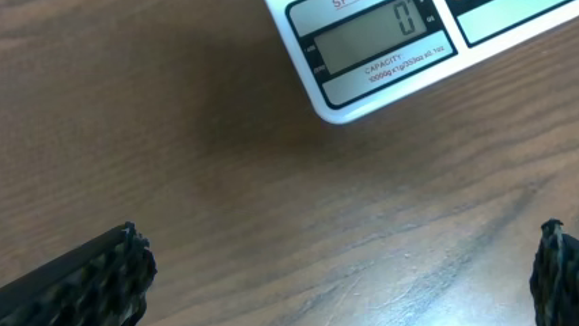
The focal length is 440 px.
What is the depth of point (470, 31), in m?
0.214
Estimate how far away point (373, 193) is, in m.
0.214
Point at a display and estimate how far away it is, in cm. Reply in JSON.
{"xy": [389, 26], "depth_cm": 21.2}
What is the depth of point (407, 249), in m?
0.210
